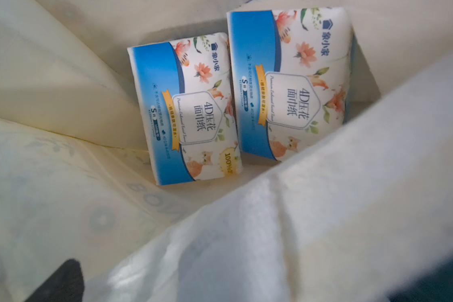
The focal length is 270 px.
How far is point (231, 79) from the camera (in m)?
0.223
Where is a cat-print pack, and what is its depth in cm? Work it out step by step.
Location: (181, 70)
Edge pixels: (177, 39), (199, 179)
Size in the image = √((199 - 177)² + (179 - 39)²) = 142 px
Actual size ≈ 11.7 cm
Distance from the camera = focal length × actual size / size in the image = 270 × 11.7 / 142 = 22.2 cm
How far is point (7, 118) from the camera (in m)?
0.215
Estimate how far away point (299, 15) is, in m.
0.185
